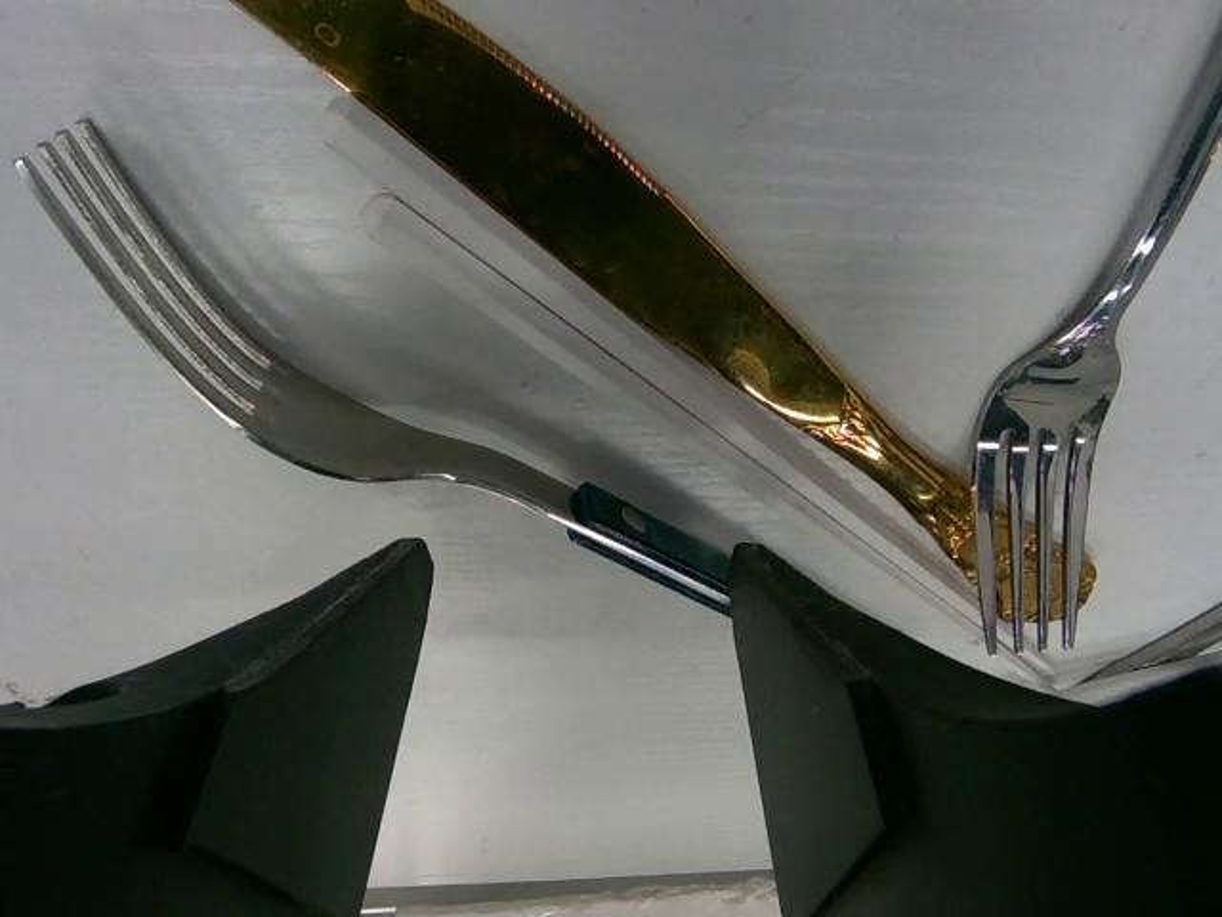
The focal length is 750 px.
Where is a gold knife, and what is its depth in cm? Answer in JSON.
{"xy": [409, 58], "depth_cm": 9.9}
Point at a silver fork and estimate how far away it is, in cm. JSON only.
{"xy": [294, 415], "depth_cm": 13.6}
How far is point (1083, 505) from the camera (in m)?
0.17
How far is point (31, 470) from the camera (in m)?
0.14
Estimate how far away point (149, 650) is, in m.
0.18
